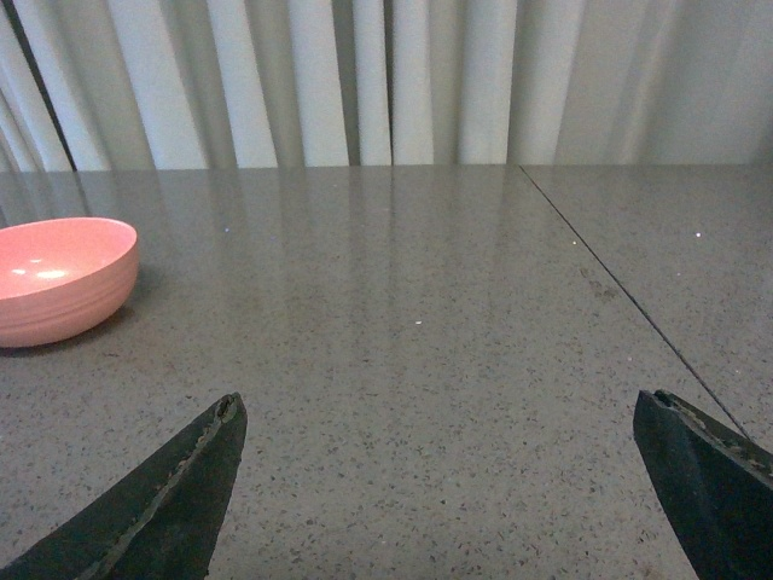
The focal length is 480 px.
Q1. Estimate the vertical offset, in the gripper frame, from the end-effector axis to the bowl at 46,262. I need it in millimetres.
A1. down by 103

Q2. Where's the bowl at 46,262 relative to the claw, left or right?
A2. left

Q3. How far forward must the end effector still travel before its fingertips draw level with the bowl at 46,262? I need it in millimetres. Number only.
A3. 276

